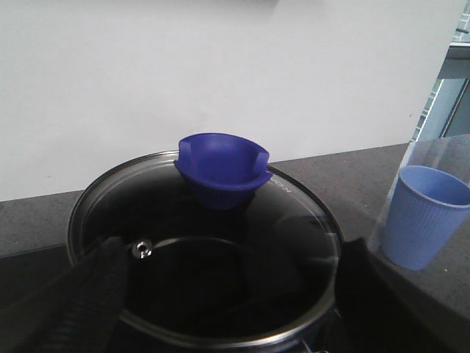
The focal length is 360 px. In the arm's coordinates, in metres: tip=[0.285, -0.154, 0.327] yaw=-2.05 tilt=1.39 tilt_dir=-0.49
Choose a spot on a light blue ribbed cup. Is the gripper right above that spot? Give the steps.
Light blue ribbed cup: at (429, 206)
Spot straight below the gripper: below the picture
Gap right in the picture ≈ 0.218 m
Gap up in the picture ≈ 0.216 m
Picture right, in the arm's axes = (cos(yaw), sin(yaw)) = (cos(-2.05), sin(-2.05)) = (-0.461, -0.887)
Picture up, in the arm's axes = (-sin(yaw), cos(yaw)) = (0.887, -0.461)
Move = gap right * picture right + gap up * picture up = 0.218 * (-0.461, -0.887) + 0.216 * (0.887, -0.461) = (0.091, -0.293) m
Goal = tip + move = (0.285, -0.154) + (0.091, -0.293) = (0.376, -0.447) m
Length of the move = sqrt(0.091^2 + (-0.293)^2) = 0.307 m
Lined up (within 0.02 m)? 0.307 >= 0.02, so no
